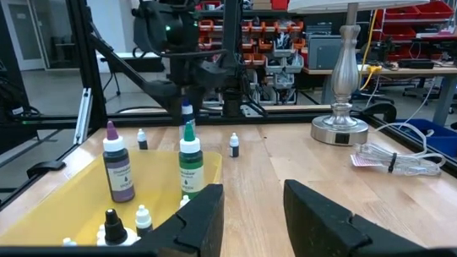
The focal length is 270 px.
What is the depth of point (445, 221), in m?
0.354
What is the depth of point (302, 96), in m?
2.627
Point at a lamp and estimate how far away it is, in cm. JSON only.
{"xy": [338, 129], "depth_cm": 59.3}
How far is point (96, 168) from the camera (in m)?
0.396
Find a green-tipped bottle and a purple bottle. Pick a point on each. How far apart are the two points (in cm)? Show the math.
Green-tipped bottle: at (191, 158), depth ≈ 36.5 cm
Purple bottle: at (116, 154), depth ≈ 37.6 cm
Gap across the image ≈ 10.4 cm
Depth gap = 37.6 - 36.5 = 1.1 cm
Total distance = √(gap across the image² + depth gap²) = √(10.4² + 1.1²) = 10.5 cm
